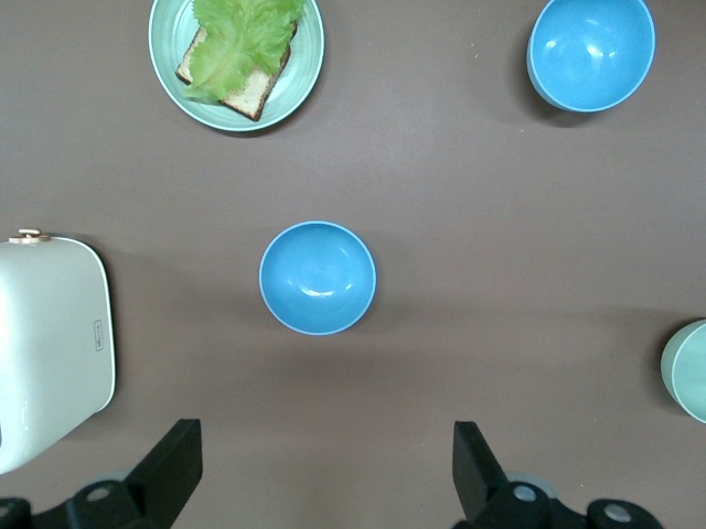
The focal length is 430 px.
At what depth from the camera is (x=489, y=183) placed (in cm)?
52.5

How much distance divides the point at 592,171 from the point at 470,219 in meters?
0.161

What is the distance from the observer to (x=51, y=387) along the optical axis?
0.434m

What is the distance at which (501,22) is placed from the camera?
19.51 inches

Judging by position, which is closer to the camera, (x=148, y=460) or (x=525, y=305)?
(x=148, y=460)

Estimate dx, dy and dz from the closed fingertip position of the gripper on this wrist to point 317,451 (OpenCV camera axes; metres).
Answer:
(-0.044, 0.188, 0.421)

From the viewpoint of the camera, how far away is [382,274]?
21.46 inches

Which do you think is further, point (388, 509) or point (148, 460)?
point (388, 509)

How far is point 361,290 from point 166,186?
27.4 cm

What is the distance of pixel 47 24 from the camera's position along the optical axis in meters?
0.497

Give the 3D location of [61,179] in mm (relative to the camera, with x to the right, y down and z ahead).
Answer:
(-367, -112, 526)

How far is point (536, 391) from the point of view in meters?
0.571

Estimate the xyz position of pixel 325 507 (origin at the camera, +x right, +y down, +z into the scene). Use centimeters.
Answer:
(-4.3, 33.7, 60.0)

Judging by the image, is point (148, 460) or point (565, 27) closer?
point (148, 460)

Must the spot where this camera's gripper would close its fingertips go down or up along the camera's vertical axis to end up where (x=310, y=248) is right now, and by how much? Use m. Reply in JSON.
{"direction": "up", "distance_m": 0.088}

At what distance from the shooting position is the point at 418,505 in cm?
59.9

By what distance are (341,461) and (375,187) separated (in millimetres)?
373

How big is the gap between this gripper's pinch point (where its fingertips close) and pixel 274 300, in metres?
0.357

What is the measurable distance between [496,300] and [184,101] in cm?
44.9

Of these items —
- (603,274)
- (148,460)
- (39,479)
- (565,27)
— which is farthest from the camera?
(39,479)

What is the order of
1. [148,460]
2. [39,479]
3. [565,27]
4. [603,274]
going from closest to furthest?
[148,460]
[565,27]
[603,274]
[39,479]

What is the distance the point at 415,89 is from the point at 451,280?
0.237 m

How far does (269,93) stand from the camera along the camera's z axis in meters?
0.502

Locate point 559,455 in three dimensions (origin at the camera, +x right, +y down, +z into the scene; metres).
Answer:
(0.281, 0.258, 0.586)

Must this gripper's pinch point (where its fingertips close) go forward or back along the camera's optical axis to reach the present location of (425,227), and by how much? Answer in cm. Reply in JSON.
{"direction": "forward", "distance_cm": 37.1}

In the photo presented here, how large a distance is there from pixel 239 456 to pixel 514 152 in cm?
54.0

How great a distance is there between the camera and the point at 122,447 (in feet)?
1.923
